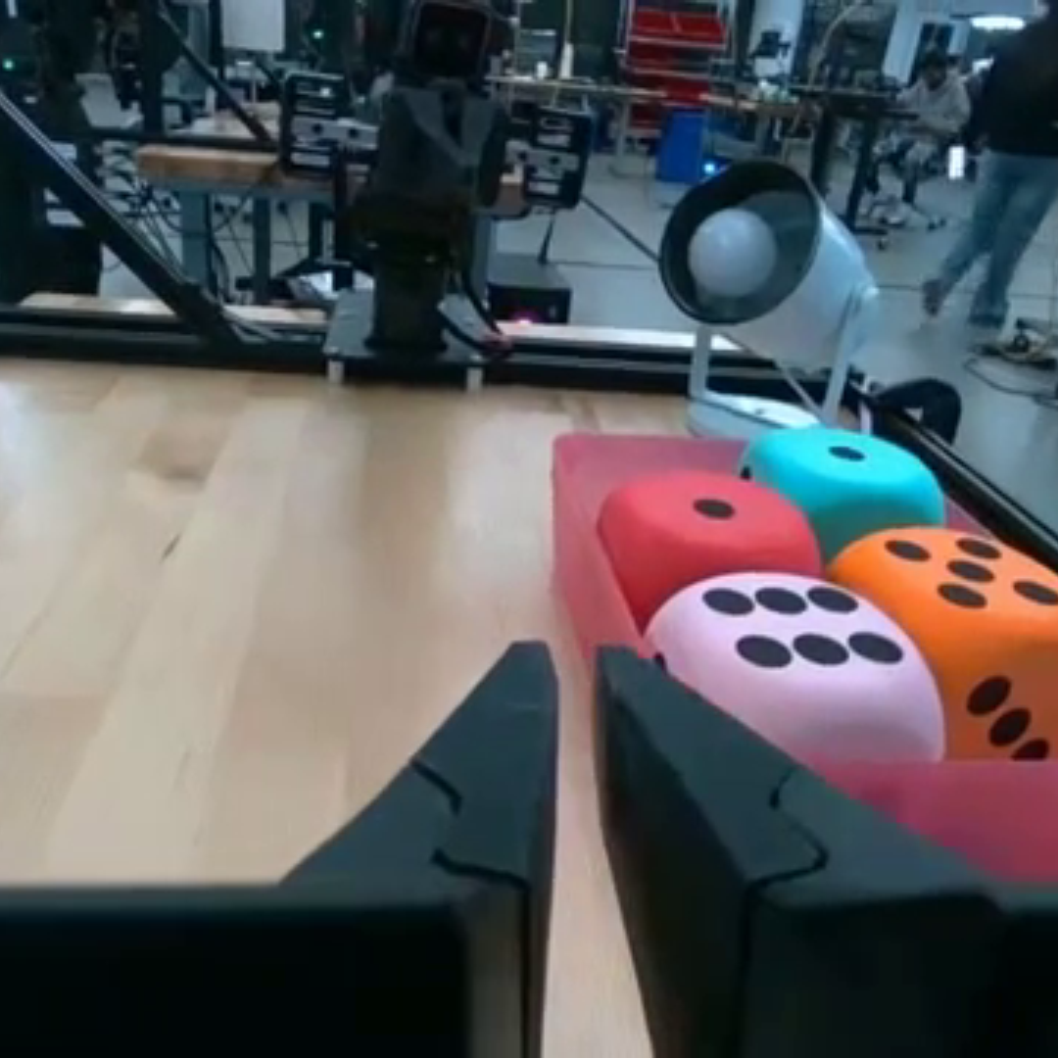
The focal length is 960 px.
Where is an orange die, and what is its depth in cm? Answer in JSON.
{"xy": [997, 618], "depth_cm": 32.1}
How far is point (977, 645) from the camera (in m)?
0.317
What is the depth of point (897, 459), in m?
0.450
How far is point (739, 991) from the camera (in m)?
0.065
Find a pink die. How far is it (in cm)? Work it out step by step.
Location: (780, 645)
Opposite edges: (692, 586), (940, 755)
Size in the image = √((940 − 692)² + (755 − 586)²) = 300 px
True size ≈ 9.1 cm
Depth = focal length × true size ÷ size in the image = 960 × 9.1 ÷ 300 = 29.1 cm
